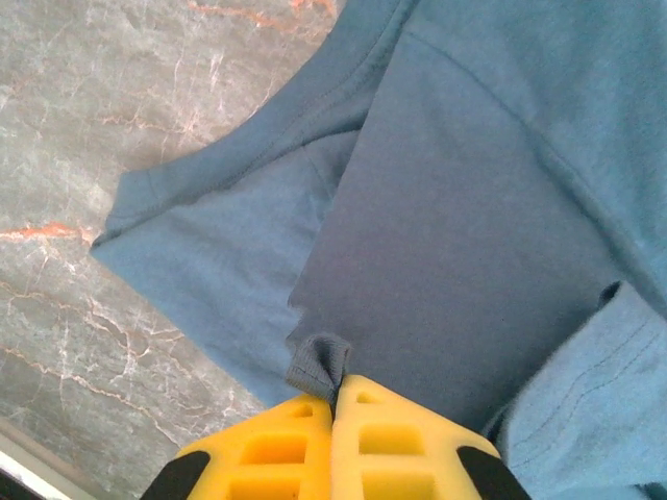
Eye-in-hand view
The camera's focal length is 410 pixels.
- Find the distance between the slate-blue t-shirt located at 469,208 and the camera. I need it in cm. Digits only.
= 19.0
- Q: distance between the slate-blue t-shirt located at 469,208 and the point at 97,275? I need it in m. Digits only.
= 0.185
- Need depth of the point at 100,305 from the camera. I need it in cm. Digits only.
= 20.8
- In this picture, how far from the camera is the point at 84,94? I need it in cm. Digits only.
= 18.7
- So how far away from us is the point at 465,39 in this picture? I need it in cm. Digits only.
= 17.8
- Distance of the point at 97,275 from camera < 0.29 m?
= yes
